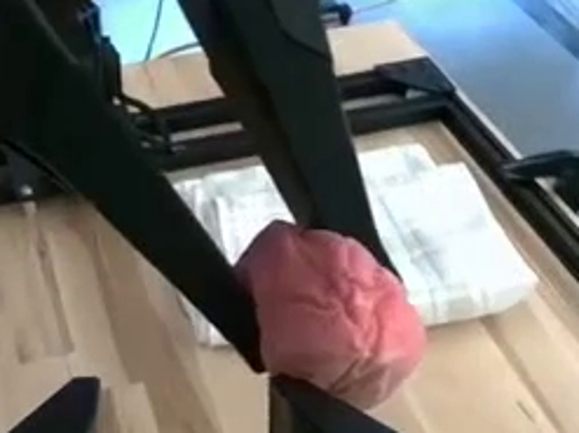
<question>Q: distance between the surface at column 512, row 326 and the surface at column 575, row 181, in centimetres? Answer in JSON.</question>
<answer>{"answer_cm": 18.1}</answer>
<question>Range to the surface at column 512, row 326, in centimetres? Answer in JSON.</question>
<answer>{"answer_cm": 65.0}</answer>
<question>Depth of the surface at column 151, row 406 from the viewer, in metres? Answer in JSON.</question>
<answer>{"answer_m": 0.546}</answer>
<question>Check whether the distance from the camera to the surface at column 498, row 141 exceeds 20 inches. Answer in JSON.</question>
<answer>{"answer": true}</answer>
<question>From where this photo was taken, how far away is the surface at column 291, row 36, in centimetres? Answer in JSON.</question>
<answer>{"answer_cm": 13.7}</answer>
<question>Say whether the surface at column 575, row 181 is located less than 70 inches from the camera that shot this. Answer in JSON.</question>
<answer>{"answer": true}</answer>
